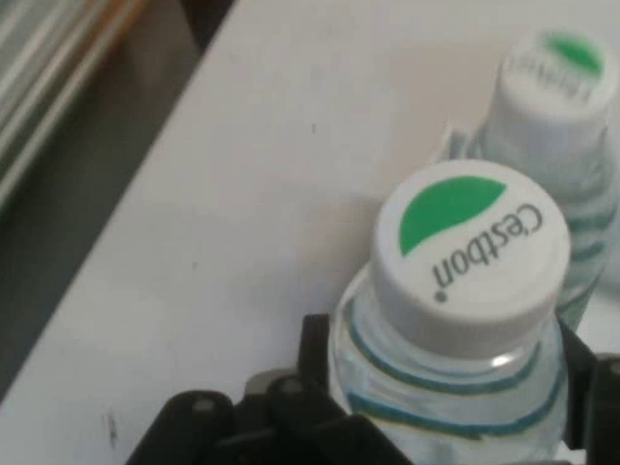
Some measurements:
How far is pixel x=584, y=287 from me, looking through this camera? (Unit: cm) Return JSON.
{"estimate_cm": 28}
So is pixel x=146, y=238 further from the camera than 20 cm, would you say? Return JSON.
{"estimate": true}
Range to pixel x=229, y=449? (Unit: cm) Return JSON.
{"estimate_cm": 13}
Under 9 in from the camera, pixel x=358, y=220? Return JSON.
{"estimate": false}
